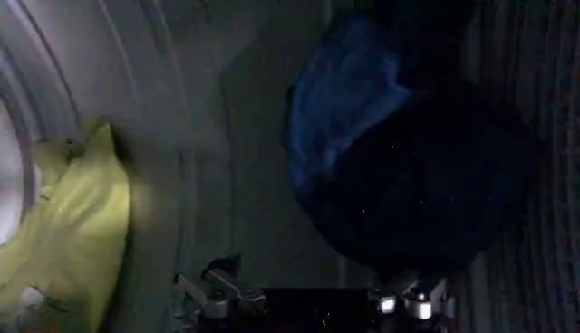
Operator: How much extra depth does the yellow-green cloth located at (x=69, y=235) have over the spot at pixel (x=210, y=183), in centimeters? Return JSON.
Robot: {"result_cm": 5.3}
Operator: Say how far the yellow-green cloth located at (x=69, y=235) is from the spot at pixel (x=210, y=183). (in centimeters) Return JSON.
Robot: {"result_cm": 21.5}
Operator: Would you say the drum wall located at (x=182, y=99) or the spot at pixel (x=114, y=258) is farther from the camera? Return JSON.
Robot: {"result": "spot at pixel (x=114, y=258)"}
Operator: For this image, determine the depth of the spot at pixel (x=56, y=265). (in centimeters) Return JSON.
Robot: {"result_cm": 37.3}
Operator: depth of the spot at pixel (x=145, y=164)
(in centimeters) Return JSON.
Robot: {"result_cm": 38.3}
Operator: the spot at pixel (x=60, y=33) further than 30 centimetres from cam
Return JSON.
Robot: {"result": true}
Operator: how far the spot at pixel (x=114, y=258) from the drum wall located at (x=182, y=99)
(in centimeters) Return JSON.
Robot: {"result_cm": 23.4}
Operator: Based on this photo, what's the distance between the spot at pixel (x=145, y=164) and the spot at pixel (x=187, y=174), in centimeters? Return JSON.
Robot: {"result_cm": 7.7}
